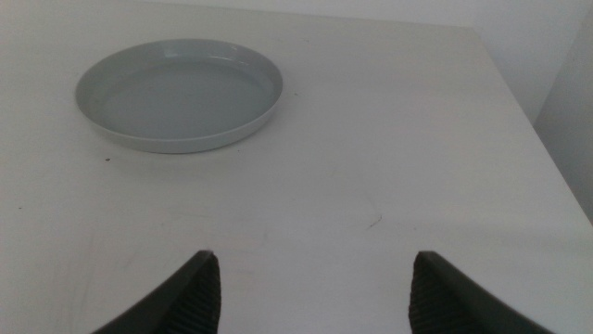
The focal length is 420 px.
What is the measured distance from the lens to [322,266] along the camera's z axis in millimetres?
272

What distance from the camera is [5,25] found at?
513 millimetres

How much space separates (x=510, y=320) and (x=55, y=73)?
0.471m

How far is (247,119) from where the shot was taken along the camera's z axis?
1.264ft

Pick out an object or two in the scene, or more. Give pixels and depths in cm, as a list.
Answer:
- grey-blue bowl (178,93): 41.2 cm

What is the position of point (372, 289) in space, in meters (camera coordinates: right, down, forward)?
(0.047, 0.077, 0.261)

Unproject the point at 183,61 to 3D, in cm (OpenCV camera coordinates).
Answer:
(-12.3, -11.3, 45.7)

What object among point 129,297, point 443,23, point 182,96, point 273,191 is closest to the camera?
point 129,297

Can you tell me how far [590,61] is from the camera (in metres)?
0.558

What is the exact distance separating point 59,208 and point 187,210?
0.088 metres

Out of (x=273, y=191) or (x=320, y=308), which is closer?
(x=320, y=308)

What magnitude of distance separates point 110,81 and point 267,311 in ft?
0.946

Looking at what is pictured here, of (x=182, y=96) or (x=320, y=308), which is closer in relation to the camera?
(x=320, y=308)

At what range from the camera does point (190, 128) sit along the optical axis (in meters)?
0.371

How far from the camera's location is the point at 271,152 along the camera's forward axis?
1.170 ft

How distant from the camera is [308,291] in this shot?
0.258 metres

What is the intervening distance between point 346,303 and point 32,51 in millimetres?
440

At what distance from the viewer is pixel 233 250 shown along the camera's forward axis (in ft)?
0.910
